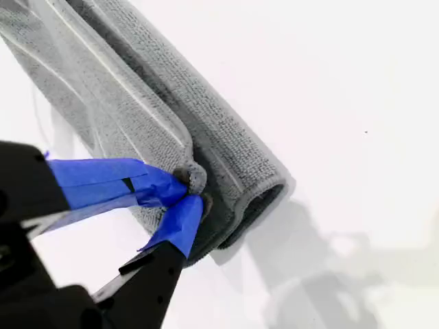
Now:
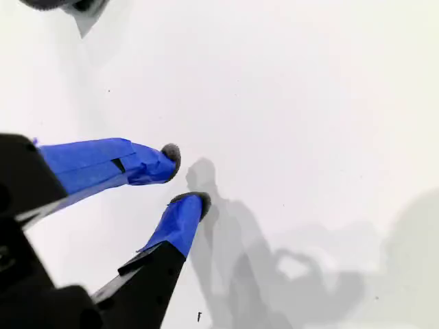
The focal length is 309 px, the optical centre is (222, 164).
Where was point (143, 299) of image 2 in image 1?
on the gripper
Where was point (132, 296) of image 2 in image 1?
on the gripper
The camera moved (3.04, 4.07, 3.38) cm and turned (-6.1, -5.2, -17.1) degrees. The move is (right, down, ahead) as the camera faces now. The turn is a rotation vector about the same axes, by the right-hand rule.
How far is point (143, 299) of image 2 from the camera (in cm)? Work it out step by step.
In image 1: it moves with the camera, so can't triangulate
Estimated depth: about 8.0 cm
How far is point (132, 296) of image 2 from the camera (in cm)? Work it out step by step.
In image 1: it moves with the camera, so can't triangulate
Estimated depth: about 7.8 cm
